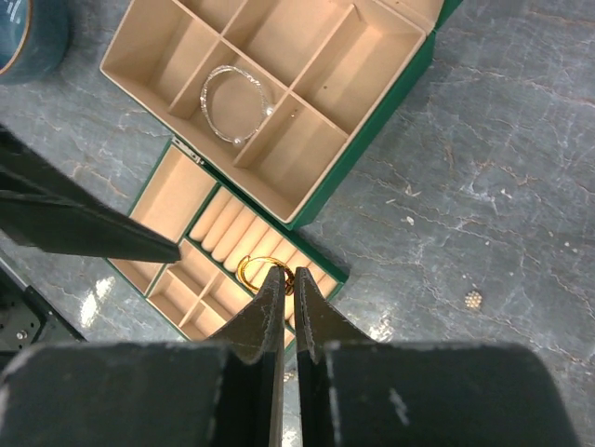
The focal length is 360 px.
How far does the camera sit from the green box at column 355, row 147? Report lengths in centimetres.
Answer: 28.1
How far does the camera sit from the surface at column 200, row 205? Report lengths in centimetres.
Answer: 36.7
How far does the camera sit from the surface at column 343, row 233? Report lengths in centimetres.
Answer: 33.0
